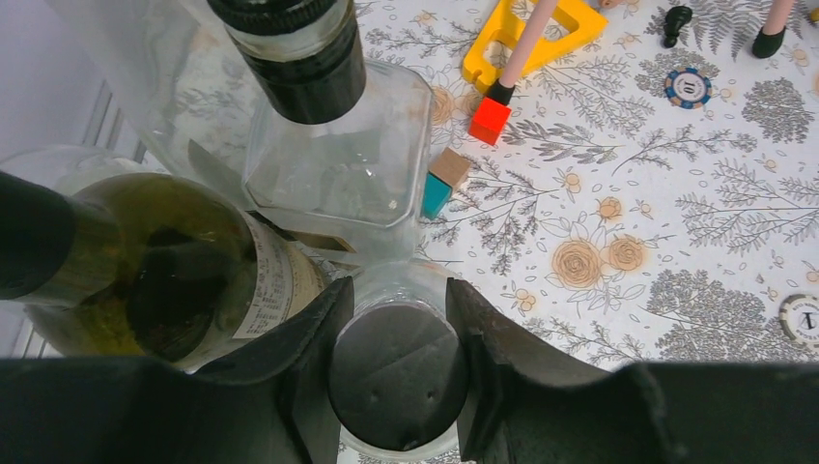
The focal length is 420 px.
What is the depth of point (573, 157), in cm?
35.2
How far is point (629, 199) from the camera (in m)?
0.343
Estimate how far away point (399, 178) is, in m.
0.152
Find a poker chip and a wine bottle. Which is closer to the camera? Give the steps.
Poker chip: pixel (690, 91), depth ≈ 36.2 cm
Wine bottle: pixel (146, 271), depth ≈ 12.4 cm
Compare the depths: 12.4 < 36.2
Closer: wine bottle
